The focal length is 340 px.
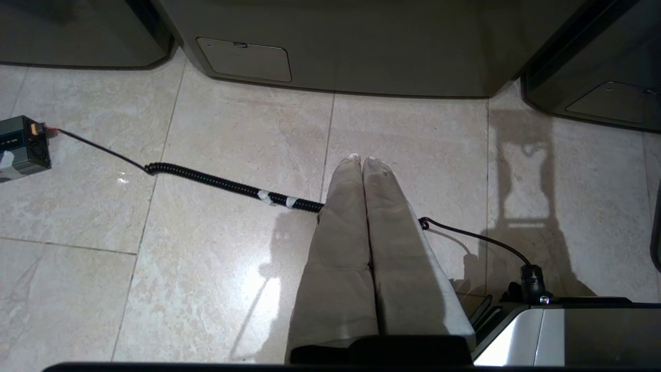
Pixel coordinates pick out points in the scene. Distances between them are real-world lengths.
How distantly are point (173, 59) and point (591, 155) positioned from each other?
902 mm

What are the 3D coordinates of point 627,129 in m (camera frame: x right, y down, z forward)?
(0.621, -0.124, 0.705)

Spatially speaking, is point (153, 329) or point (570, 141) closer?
point (153, 329)

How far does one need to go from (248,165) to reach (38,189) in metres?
0.416

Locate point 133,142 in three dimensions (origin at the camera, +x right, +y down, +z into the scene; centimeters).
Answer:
(-40.1, -9.3, 68.7)

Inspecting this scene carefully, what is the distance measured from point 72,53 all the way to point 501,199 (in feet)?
2.931

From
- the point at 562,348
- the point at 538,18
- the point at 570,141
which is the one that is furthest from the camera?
the point at 570,141

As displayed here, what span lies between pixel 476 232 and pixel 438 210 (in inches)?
3.34

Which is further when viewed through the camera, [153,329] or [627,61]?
[153,329]

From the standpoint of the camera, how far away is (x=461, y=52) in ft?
1.828

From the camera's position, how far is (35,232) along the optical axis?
2.129ft

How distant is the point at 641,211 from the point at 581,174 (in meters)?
0.130

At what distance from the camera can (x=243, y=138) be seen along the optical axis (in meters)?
0.694

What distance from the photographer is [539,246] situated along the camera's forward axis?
0.650 metres

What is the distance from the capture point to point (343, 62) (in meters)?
0.602

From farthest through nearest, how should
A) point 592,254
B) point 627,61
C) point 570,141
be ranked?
1. point 570,141
2. point 592,254
3. point 627,61

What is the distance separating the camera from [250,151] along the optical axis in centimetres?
68.9

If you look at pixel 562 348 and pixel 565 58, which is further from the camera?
pixel 565 58

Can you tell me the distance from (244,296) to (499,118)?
2.054 feet

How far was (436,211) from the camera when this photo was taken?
665mm

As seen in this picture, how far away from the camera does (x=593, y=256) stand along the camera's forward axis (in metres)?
0.646

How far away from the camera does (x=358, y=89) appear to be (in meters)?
0.684

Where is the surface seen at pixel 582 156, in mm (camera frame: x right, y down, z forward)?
(517, -66, 692)
